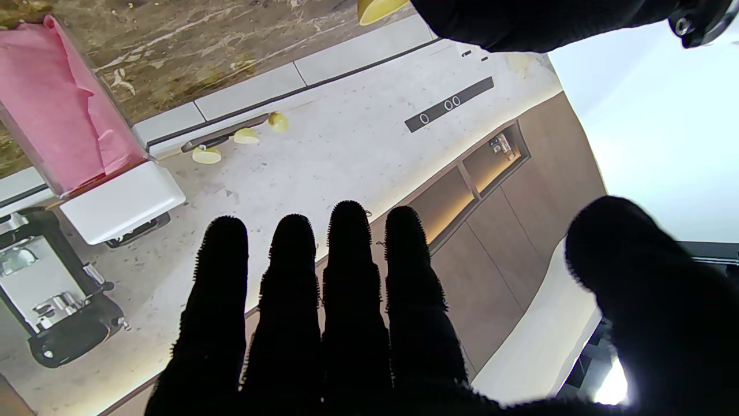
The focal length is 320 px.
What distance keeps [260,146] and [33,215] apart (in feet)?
1.176

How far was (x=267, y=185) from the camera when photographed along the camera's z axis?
62.3cm

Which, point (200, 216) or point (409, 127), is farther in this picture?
point (409, 127)

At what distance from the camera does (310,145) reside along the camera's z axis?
2.232ft

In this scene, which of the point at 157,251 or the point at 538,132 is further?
the point at 538,132

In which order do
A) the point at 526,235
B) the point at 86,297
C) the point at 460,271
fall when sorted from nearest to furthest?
the point at 86,297, the point at 460,271, the point at 526,235

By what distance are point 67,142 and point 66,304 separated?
41.8 cm

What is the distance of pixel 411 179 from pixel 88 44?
646 mm

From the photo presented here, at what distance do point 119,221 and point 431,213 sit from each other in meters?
0.678

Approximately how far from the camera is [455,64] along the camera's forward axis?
35.76 inches

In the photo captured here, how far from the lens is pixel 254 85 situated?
2.037 ft

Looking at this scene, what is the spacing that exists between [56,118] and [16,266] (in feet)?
1.396

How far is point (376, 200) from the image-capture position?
726 millimetres

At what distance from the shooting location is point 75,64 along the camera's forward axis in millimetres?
194

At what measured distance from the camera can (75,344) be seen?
0.464 metres

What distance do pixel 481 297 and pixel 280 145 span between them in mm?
627

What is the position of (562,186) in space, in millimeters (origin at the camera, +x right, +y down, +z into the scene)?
(670, -67, 1036)

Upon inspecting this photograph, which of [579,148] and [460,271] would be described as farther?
[579,148]

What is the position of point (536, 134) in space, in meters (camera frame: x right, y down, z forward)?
(0.573, -0.231, 1.012)

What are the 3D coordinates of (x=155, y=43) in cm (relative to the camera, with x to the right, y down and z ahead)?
(-18.5, -14.8, 28.3)

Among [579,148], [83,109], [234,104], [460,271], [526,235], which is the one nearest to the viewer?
[83,109]

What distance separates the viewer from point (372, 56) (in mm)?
785

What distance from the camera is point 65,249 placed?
0.472 meters
